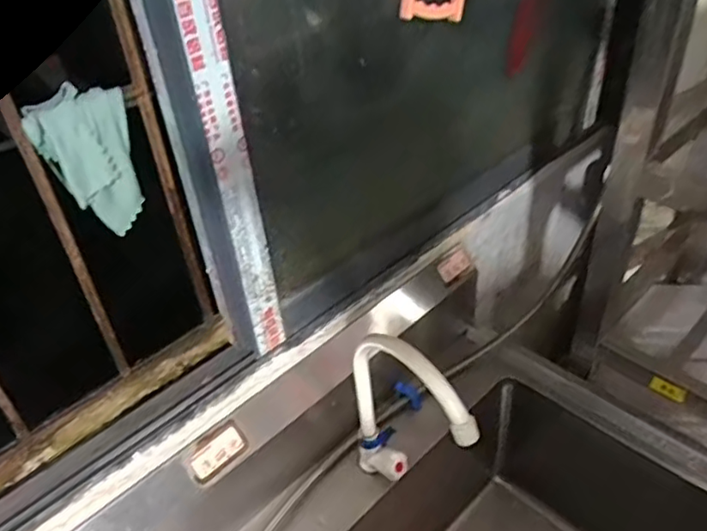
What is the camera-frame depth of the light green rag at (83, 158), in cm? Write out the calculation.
Edge pixels: (59, 90), (137, 219)
Real size across the line of sight ≈ 15.5 cm
Apparent size = √((137 - 59)² + (219 - 90)²) = 151 px
Focal length ≈ 600 px
Distance from the camera = focal length × real size / apparent size = 600 × 15.5 / 151 = 61.6 cm
